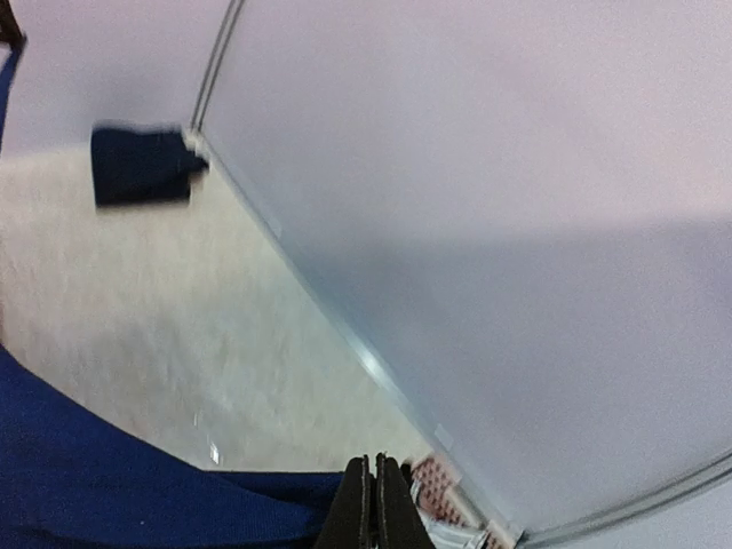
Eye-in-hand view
The range from the camera to pixel <86, 89> is 23.9 inches.
The scene depth at pixel <462, 273> is 21.4 inches.
Looking through the camera, pixel <141, 230> is about 22.6 inches away.
